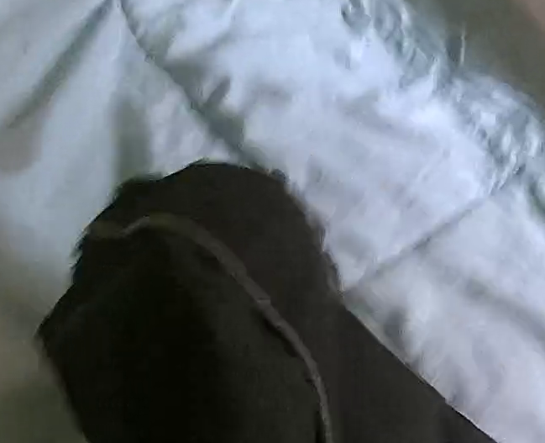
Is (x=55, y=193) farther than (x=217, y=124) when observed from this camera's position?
No

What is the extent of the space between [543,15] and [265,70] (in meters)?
0.536

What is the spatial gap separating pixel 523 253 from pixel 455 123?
143mm

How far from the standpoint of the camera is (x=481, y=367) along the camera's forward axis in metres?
0.264

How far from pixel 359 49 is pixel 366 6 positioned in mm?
98

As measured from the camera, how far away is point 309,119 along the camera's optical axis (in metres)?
0.326

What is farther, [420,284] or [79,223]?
[420,284]

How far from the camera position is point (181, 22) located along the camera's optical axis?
324 millimetres

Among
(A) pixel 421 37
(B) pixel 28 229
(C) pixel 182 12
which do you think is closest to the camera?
(B) pixel 28 229

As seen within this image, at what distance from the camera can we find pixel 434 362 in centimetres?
24.8

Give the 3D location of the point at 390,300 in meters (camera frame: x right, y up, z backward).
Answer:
(0.060, -0.039, -0.257)

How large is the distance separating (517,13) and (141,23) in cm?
57.6

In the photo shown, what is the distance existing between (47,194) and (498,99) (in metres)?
0.505

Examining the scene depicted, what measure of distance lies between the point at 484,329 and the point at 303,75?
208 mm

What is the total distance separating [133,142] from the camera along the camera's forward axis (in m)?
0.241

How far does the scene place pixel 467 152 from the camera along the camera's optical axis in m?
0.425

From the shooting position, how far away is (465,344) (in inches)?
10.57

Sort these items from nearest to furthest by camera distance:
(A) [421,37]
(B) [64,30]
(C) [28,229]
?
(C) [28,229] < (B) [64,30] < (A) [421,37]

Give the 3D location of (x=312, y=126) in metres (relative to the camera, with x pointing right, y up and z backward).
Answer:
(0.025, 0.060, -0.323)

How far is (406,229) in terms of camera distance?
12.05 inches

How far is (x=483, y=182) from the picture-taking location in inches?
15.91

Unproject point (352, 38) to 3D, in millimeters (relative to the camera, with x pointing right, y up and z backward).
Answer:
(70, 170, -448)

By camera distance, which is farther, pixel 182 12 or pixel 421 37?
pixel 421 37
